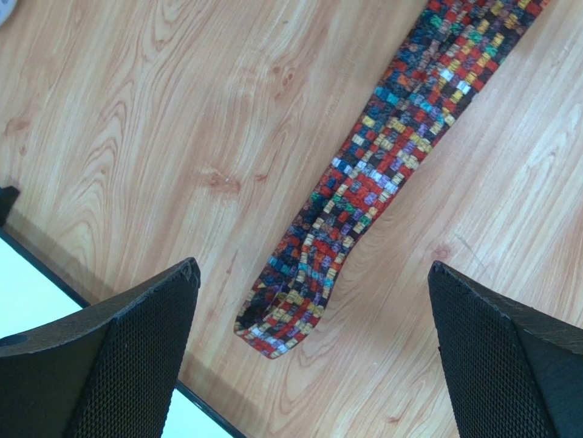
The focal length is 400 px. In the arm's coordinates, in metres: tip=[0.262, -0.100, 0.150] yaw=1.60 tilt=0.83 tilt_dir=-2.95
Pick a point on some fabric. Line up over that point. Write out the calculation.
Fabric: pixel (464, 35)
Where the gripper would land: (347, 238)
Gap right in the image ≈ 0.076 m
Gap up in the image ≈ 0.136 m
Image right, in the arm's axes = (cos(yaw), sin(yaw)) = (cos(1.60), sin(1.60)) = (-0.029, 1.000)
Image up, in the arm's axes = (-sin(yaw), cos(yaw)) = (-1.000, -0.029)
Move = gap right × image right + gap up × image up = 0.076 × (-0.029, 1.000) + 0.136 × (-1.000, -0.029) = (-0.138, 0.072) m
New position = tip + move = (0.262, -0.100) + (-0.138, 0.072) = (0.124, -0.028) m
Length of the move = √((-0.138)² + 0.072²) = 0.156 m
Lined up already (within 0.02 m)? 0.156 ≥ 0.02, so no
